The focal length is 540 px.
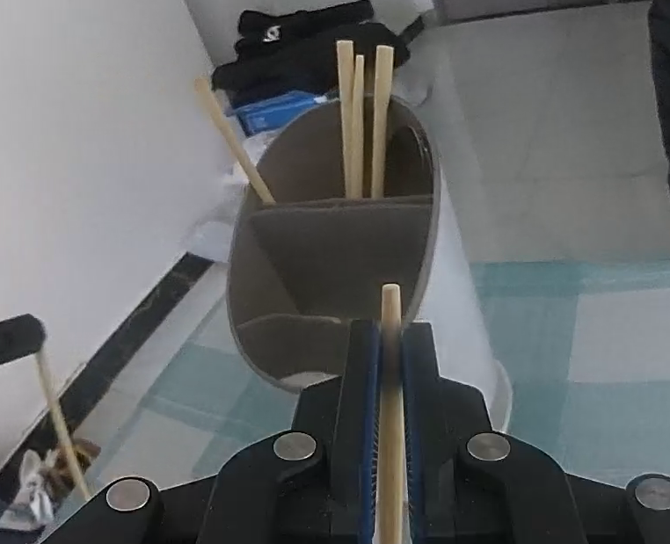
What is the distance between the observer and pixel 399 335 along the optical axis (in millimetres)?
125

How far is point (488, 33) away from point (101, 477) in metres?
2.292

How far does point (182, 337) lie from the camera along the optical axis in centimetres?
121.8

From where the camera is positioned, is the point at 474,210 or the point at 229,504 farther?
the point at 474,210

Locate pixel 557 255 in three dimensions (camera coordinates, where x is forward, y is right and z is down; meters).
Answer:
(0.968, 0.419, -0.025)

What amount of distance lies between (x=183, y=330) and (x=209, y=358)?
2.796 ft

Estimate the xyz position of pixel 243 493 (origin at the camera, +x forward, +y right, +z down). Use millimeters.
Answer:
(74, -14, 32)

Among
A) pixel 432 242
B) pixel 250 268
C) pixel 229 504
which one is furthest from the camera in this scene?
pixel 250 268

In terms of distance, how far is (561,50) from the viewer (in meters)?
1.724

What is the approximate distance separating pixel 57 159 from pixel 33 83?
0.568 ft

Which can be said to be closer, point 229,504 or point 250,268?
point 229,504

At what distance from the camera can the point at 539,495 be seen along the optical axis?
69 millimetres

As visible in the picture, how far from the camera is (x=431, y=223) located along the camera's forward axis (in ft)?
0.664

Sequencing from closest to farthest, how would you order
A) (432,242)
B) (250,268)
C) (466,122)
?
(432,242) → (250,268) → (466,122)

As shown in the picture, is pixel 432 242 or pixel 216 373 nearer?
pixel 432 242

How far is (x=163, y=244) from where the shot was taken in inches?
51.17

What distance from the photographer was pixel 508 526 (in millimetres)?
66

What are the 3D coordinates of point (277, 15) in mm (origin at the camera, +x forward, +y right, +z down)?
(1619, -202, -823)

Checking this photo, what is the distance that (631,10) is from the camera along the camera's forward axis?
5.977ft

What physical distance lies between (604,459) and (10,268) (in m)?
1.094

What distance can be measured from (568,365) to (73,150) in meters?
1.100

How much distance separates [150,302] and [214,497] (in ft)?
4.156

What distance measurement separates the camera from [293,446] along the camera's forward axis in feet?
0.279
